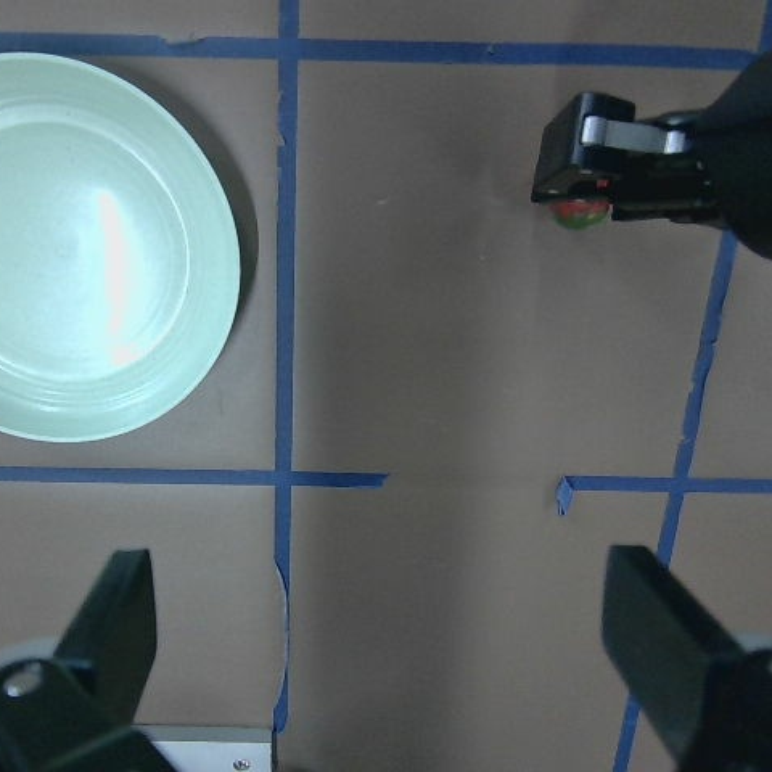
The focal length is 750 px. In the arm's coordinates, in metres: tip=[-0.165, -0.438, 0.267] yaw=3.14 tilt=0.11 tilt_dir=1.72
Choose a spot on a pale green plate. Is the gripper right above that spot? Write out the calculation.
Pale green plate: at (44, 242)
Spot straight below the gripper: (345, 301)
Error right in the picture ≈ -0.160 m
Error up in the picture ≈ 0.037 m
Picture right, in the arm's axes = (cos(yaw), sin(yaw)) = (cos(3.14), sin(3.14)) = (-1.000, 0.002)
Picture up, in the arm's axes = (-sin(yaw), cos(yaw)) = (-0.002, -1.000)
Move = error right · picture right + error up · picture up = -0.160 · (-1.000, 0.002) + 0.037 · (-0.002, -1.000) = (0.160, -0.037) m
New position = tip + move = (-0.165, -0.438) + (0.160, -0.037) = (-0.005, -0.475) m
Distance to move = √(0.160² + (-0.037)²) = 0.164 m
Lined up (within 0.02 m)? 0.164 ≥ 0.02, so no
